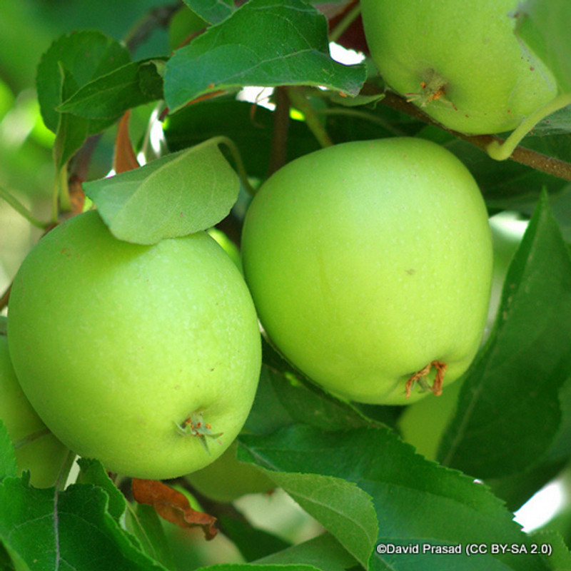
1. Now find how far the curled dead leaf at (172, 505) is from the green apple at (134, 346). I need it in metres. No need to be exact. Reply in plain English.
I'd say 0.07 metres.
2. Compared with the green apple at (134, 346), is the thin twig at (280, 131) closer to the camera?
no
3. distance camera the small unripe apple at (372, 266)
I need it in metres. No need to be exact. Reply in plain English.
Looks like 0.28 metres.
4. Distance of the spot at (365, 244) from camera < 0.1 metres?
no
5. Say whether the spot at (474, 448) sits closer to the lens than the spot at (470, 71) does.
no
6. Estimate the distance from the camera to the curled dead leaf at (172, 505). I need it in metres. No need to be exact. Reply in plain English.
Depth: 0.31 metres.
7. camera to the green leaf at (168, 195) distance pls
I need it in metres. No need to be exact. Reply in plain English.
The camera is 0.28 metres from the green leaf at (168, 195).
